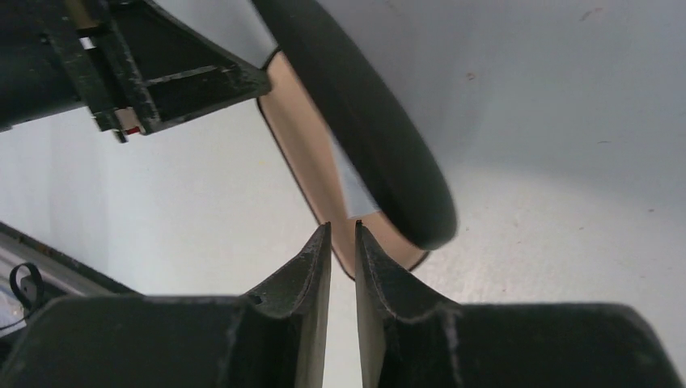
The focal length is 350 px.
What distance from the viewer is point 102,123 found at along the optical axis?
0.518 ft

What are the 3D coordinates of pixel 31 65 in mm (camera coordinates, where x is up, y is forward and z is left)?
(56, 149, 135)

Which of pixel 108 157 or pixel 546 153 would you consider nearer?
pixel 546 153

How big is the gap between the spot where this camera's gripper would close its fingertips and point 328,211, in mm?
84

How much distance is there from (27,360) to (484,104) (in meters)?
0.201

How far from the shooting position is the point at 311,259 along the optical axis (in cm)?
10.3

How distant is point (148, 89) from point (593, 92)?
22.6 centimetres

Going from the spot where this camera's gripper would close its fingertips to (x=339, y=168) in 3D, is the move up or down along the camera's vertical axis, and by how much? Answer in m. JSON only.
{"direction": "up", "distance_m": 0.033}

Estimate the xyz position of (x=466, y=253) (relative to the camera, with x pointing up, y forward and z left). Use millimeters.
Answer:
(-36, 210, -73)

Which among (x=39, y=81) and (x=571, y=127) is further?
(x=571, y=127)

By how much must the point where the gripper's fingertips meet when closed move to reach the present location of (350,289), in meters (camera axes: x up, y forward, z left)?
(-0.051, 0.098, -0.005)

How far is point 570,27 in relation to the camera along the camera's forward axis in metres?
0.168

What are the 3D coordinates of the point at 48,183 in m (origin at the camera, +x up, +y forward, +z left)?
(0.011, 0.370, 0.320)

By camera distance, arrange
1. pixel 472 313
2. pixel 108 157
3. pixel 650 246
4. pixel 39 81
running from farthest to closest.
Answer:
1. pixel 108 157
2. pixel 650 246
3. pixel 39 81
4. pixel 472 313

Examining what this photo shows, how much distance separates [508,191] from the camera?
0.194 metres

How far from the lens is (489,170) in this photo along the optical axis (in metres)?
0.196

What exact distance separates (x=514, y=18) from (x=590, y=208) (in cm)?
10.6

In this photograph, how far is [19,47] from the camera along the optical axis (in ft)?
0.477

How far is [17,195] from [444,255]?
1.574 feet

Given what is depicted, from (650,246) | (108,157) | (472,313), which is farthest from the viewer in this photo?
(108,157)

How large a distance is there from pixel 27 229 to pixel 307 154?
0.398 metres

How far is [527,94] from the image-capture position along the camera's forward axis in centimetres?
18.1

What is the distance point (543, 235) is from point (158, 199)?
0.298 metres

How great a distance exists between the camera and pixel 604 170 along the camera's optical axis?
0.175 metres

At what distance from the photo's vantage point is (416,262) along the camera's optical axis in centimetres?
22.3

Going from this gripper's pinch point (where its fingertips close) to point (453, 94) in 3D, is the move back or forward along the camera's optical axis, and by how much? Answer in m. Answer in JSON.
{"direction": "forward", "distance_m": 0.046}

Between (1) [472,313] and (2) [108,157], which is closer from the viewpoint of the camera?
(1) [472,313]
